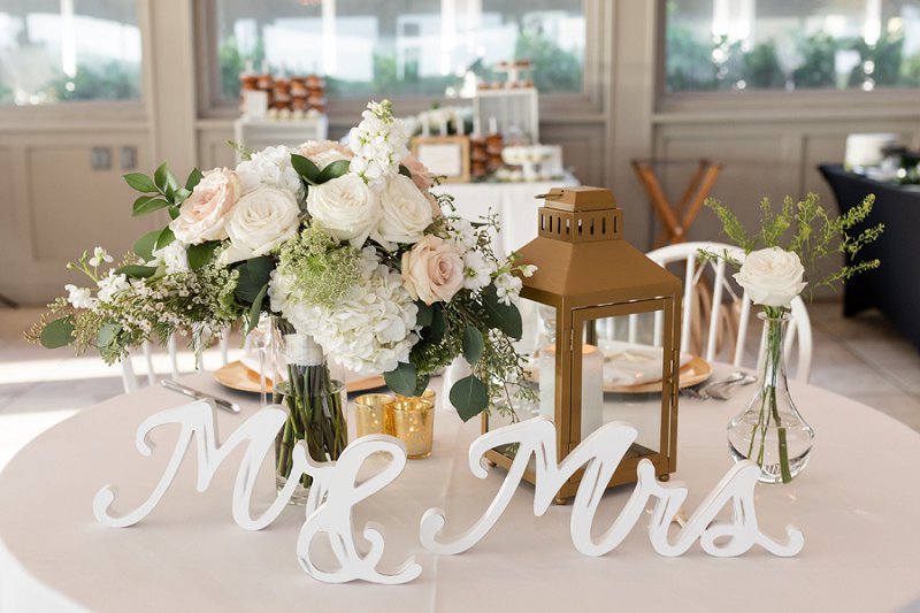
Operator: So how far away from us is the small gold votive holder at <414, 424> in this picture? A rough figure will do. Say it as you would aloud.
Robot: Two hundred fifteen centimetres
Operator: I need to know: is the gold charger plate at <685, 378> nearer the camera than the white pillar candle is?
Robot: No
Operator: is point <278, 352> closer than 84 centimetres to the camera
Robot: No
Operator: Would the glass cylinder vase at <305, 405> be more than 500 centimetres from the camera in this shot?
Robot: No
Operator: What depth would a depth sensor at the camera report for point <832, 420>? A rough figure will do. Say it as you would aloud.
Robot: Two hundred thirty-two centimetres
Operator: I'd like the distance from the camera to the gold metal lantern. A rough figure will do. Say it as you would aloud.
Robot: Two hundred seven centimetres
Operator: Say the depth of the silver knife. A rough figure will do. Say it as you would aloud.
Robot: Two hundred twenty-three centimetres
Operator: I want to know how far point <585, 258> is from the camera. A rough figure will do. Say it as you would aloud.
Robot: One hundred ninety-seven centimetres
